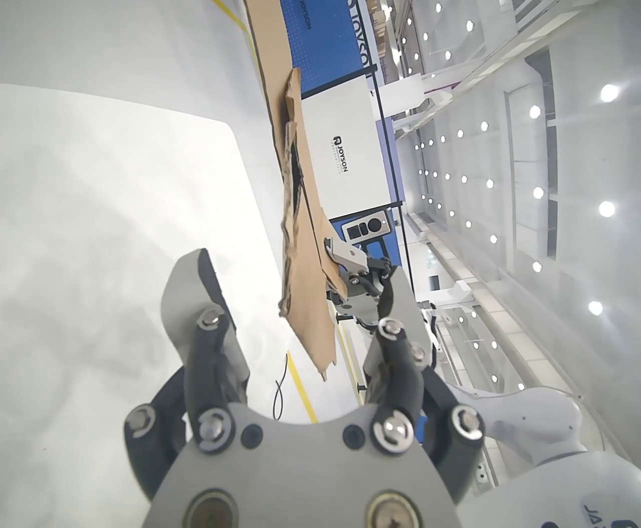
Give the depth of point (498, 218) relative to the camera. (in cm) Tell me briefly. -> Looking through the camera, point (498, 218) is about 501.8 cm away.
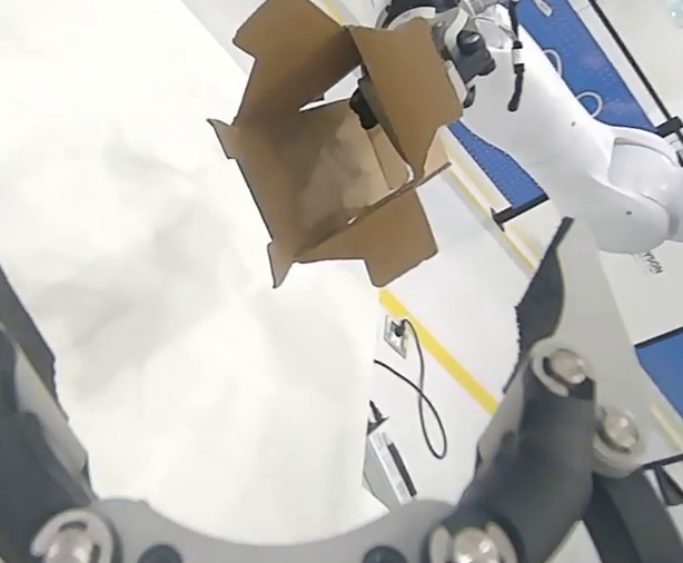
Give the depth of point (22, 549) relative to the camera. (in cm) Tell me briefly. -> Looking through the camera, point (22, 549) is about 6.0 cm away.
